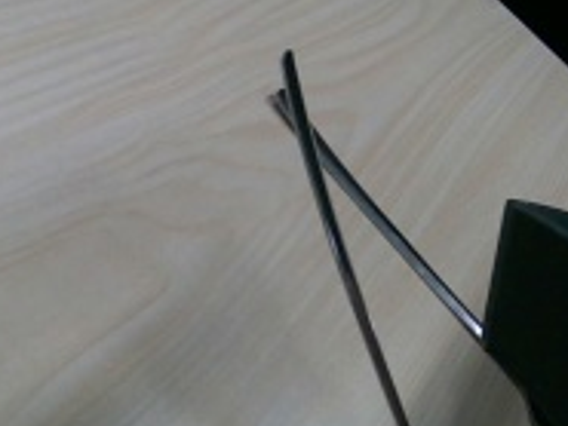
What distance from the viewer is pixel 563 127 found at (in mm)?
380

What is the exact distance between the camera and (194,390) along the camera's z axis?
0.17 m

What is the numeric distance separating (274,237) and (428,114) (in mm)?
128

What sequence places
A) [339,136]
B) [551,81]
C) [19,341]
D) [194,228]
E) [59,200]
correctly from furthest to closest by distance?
[551,81] → [339,136] → [194,228] → [59,200] → [19,341]

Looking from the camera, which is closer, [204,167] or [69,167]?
[69,167]

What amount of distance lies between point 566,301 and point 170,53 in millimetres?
174

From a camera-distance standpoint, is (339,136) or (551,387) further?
(339,136)

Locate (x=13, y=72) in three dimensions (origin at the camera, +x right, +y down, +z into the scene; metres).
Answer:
(-0.081, -0.042, 0.188)

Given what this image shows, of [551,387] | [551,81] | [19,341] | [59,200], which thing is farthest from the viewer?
[551,81]

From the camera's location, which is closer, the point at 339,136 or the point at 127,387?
the point at 127,387

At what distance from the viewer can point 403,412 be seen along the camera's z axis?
7.90 inches

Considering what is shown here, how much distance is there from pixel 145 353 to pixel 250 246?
53mm

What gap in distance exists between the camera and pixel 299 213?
22.7cm

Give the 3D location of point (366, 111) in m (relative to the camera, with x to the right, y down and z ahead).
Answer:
(0.033, -0.042, 0.284)

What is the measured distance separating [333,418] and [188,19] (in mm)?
152

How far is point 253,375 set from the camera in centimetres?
18.2

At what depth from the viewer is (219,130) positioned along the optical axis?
0.743ft

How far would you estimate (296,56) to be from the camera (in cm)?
27.8

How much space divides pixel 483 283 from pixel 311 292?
0.08 metres

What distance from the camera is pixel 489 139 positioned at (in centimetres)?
32.9

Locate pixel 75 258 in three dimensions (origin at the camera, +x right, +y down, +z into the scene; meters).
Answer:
(-0.054, 0.012, 0.168)

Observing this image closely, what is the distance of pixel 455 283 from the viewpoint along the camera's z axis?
10.04 inches

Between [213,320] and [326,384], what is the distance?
38mm
